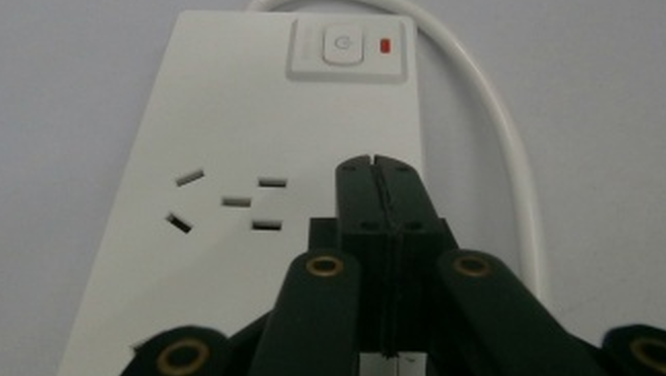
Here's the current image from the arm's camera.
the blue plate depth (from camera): No blue plate visible
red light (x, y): (387, 48)
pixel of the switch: (342, 48)
